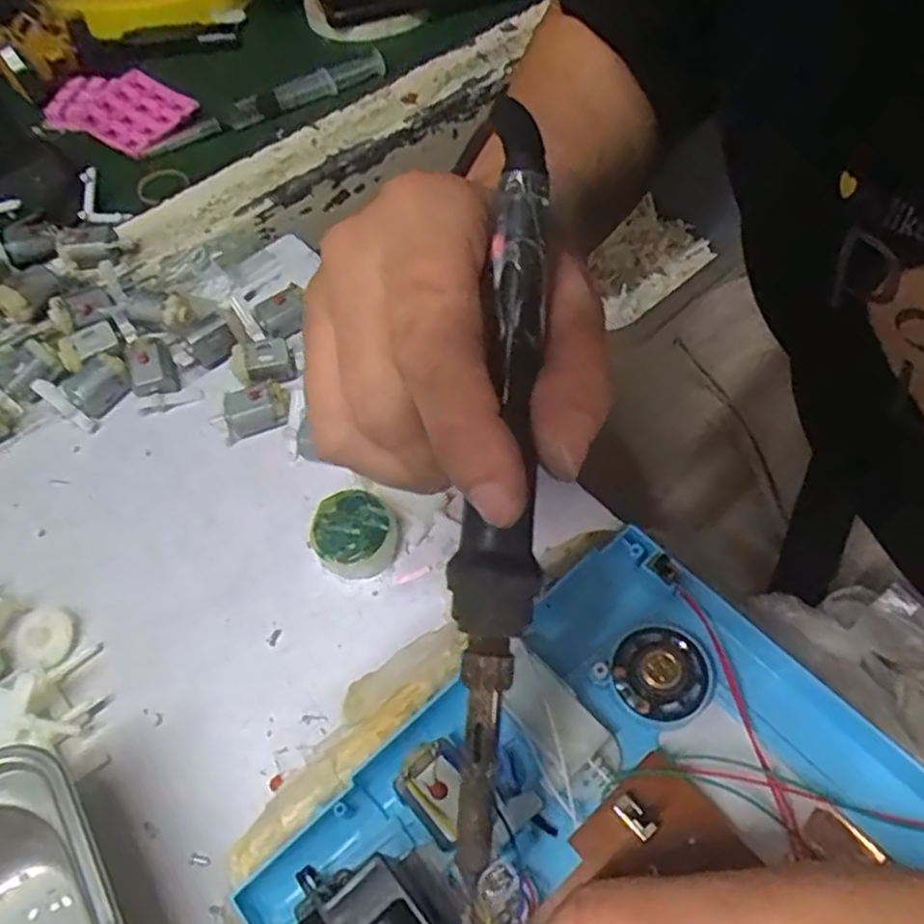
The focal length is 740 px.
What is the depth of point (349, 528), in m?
0.284
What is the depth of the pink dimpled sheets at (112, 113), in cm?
46.6
